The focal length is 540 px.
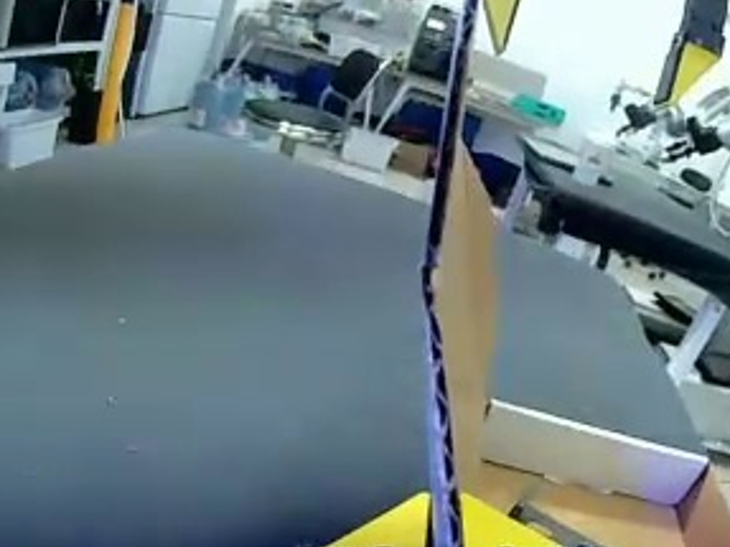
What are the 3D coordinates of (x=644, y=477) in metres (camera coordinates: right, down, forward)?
(0.156, 0.116, 0.259)

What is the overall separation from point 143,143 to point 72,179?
175mm

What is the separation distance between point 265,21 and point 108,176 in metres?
4.487

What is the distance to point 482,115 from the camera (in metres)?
4.350

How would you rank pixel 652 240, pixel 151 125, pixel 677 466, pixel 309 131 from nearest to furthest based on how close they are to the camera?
pixel 677 466 < pixel 652 240 < pixel 309 131 < pixel 151 125

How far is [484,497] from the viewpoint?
0.247 m

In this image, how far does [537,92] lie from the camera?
441.3 centimetres

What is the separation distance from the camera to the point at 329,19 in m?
4.628

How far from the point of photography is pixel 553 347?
425mm

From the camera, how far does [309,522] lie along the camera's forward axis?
21.4cm

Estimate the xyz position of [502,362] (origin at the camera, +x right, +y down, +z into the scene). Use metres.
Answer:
(0.099, 0.065, 0.378)

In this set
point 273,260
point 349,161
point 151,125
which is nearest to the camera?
point 273,260

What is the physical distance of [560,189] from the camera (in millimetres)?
1246

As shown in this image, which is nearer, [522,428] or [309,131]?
[522,428]

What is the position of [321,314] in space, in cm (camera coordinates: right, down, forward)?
(-3.1, 2.8, 38.0)

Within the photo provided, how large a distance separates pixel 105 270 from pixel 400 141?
4.102 metres

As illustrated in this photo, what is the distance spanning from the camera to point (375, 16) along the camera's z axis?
456.6 cm

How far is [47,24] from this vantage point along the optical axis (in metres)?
2.564

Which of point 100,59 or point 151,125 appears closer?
point 100,59

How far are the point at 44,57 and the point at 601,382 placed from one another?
346.0cm

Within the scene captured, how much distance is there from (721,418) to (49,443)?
1.945 metres

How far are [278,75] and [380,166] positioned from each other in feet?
4.370

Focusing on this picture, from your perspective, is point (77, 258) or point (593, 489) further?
point (77, 258)
